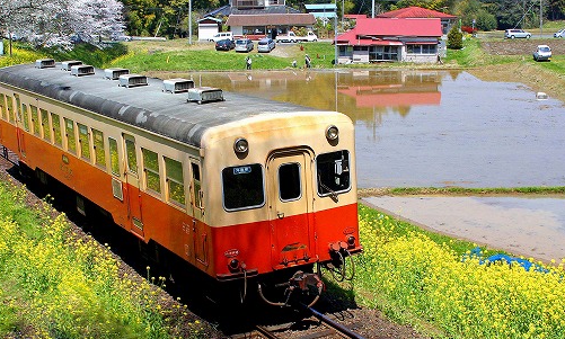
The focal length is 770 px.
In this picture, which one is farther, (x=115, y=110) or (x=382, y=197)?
(x=382, y=197)

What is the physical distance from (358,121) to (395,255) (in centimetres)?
2204

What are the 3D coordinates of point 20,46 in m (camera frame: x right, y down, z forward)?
(-17.71, -8.32, 51.80)

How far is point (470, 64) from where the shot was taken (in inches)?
2286

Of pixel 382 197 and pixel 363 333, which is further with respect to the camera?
pixel 382 197

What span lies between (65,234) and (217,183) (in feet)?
19.4

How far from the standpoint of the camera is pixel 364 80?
50015 millimetres

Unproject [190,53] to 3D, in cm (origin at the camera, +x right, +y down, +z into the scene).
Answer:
(-709, -891, 5871)

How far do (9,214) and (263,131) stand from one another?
7.45m

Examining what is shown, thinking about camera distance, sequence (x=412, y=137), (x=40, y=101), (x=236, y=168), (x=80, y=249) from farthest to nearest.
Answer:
(x=412, y=137) > (x=40, y=101) > (x=80, y=249) > (x=236, y=168)

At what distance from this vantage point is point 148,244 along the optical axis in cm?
1167

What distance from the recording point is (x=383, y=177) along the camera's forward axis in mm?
22773

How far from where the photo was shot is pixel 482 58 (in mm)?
58612

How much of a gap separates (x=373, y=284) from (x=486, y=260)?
2.29m

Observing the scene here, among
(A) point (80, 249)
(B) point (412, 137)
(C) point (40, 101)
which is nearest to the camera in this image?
(A) point (80, 249)

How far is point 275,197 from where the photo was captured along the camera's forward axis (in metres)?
9.59

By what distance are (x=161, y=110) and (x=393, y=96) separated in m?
32.4

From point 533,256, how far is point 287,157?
7800 millimetres

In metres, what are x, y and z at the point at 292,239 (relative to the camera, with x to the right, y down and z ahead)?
(0.13, 0.89, 9.79)

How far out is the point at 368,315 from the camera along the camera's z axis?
1020 centimetres

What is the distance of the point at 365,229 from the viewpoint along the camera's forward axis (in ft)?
45.2

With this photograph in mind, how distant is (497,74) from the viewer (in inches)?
2090
